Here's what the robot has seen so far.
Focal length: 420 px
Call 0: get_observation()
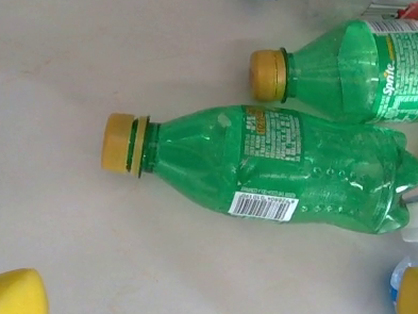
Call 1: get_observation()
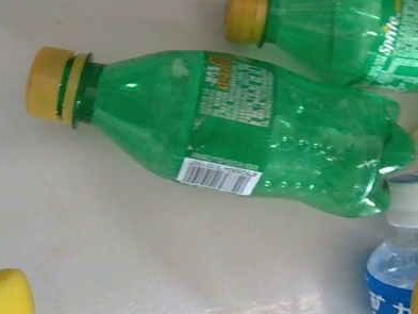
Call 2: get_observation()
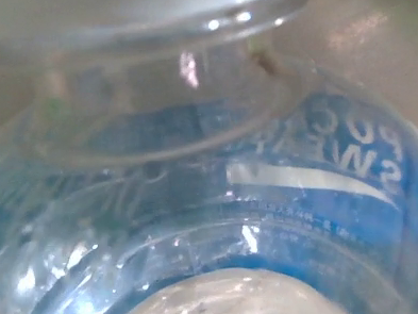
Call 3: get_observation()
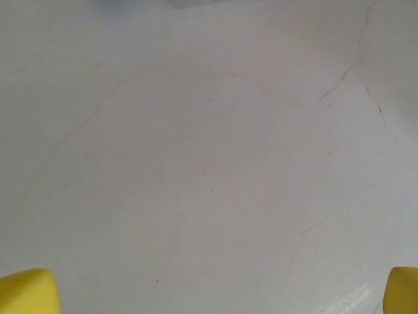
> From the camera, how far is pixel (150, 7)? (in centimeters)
25.7 cm
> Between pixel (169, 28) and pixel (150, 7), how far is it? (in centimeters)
1.7 cm
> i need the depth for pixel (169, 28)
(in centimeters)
25.8 cm
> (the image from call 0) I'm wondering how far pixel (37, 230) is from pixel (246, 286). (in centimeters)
12.0 cm
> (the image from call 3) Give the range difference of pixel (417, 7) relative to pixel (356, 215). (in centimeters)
4.1 cm
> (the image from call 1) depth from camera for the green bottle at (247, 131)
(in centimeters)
15.6 cm
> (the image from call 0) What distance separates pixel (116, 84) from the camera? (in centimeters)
24.5 cm
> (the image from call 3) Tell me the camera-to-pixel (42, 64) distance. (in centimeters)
23.7 cm
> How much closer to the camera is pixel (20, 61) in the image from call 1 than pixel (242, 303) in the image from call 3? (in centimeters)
4.5 cm
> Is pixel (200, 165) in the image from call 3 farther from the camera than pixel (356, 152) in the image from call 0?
yes
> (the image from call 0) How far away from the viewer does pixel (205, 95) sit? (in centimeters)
25.3 cm
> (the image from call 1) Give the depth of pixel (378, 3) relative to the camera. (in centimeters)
17.2 cm
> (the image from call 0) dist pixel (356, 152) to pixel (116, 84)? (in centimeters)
13.9 cm
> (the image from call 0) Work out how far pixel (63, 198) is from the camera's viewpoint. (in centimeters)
23.2 cm
